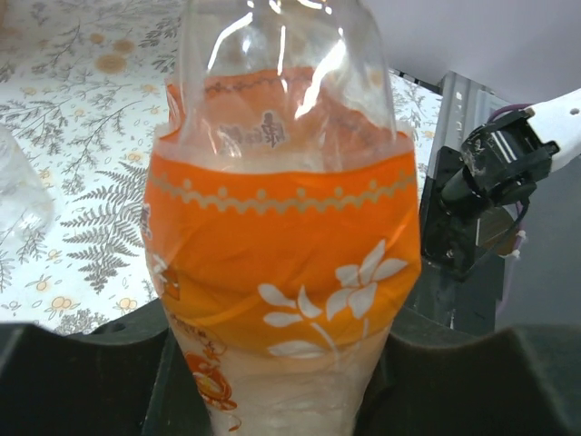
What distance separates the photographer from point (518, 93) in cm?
63.6

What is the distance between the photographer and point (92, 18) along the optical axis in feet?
1.71

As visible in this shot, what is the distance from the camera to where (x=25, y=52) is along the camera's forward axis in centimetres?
46.7

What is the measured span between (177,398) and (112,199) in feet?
1.23

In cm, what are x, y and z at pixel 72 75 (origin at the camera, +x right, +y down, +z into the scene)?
(-27.8, -19.2, 46.4)

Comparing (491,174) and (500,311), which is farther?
(500,311)

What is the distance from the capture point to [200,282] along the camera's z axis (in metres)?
0.05

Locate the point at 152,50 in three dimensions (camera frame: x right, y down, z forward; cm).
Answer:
(-19.1, -25.0, 51.7)

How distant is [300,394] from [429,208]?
0.46m

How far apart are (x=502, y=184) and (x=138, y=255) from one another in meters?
0.40

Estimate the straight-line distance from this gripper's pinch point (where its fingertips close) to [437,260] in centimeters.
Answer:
35.4

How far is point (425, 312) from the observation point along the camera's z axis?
41.2cm

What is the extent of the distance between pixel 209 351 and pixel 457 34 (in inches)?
27.44

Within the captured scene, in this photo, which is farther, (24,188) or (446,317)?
(446,317)

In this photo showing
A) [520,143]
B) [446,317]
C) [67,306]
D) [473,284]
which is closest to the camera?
[67,306]

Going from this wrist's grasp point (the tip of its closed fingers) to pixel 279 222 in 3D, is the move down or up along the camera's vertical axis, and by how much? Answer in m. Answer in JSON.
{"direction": "up", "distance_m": 0.018}

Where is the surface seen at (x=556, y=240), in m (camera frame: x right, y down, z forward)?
(0.399, 0.028, 0.512)

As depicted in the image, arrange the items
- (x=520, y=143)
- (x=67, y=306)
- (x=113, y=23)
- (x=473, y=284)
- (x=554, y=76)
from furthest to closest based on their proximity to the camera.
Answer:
(x=554, y=76) → (x=113, y=23) → (x=473, y=284) → (x=520, y=143) → (x=67, y=306)

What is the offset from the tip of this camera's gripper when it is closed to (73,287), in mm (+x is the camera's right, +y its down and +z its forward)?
(-204, 47, 195)

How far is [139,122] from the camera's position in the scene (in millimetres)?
452

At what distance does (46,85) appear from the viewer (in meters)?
0.45

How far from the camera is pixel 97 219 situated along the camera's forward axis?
0.38 m

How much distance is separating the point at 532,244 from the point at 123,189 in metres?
0.55

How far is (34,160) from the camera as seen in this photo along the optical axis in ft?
1.30

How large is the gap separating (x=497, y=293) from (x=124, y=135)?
19.89 inches

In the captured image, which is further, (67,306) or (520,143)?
(520,143)

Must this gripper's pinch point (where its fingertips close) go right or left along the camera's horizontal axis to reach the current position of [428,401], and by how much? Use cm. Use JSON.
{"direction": "right", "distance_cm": 2.1}
